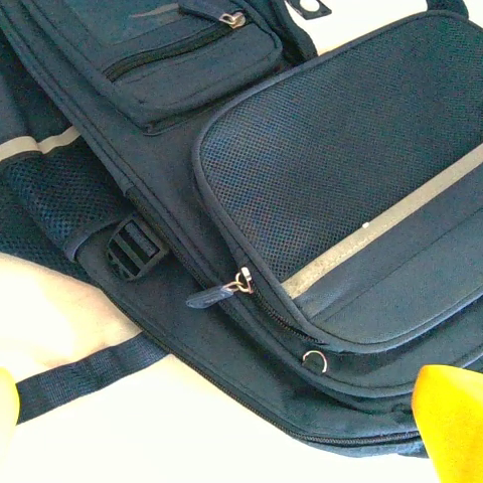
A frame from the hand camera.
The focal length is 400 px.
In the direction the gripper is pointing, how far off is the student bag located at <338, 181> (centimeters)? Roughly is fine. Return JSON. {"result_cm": 14}
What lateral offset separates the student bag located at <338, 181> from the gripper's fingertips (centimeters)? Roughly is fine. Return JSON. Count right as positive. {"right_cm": 7}
